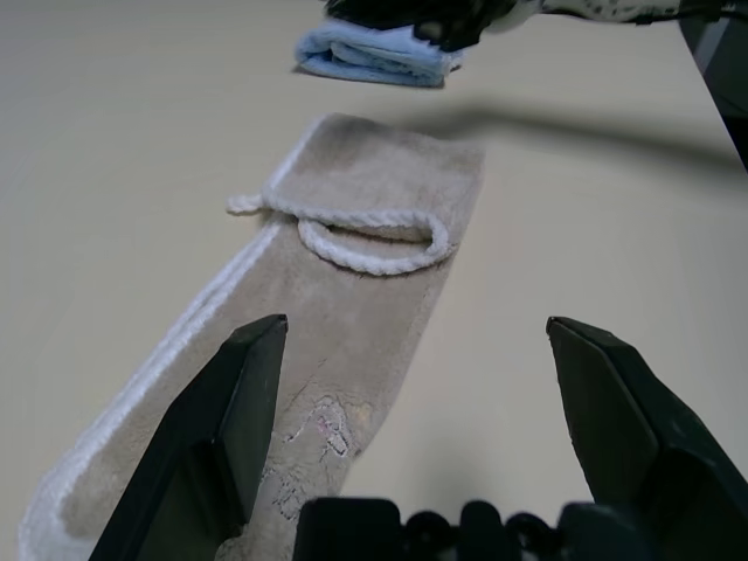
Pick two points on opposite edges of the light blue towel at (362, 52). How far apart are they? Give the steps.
Real span: about 15.1 cm
Opposite edges: (297, 46), (461, 61)
Span in pixels = sqrt((461 - 297)^2 + (61 - 46)^2) = 165 px
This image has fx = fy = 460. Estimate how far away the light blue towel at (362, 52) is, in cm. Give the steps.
Depth = focal length * real span / span in pixels = 460 * 15.1 / 165 = 42.1 cm
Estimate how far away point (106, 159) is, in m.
0.337
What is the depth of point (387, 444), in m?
0.194
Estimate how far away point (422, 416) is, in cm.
20.3
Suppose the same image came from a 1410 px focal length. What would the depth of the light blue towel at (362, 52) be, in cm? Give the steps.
Depth = focal length * real span / span in pixels = 1410 * 15.1 / 165 = 129.0 cm
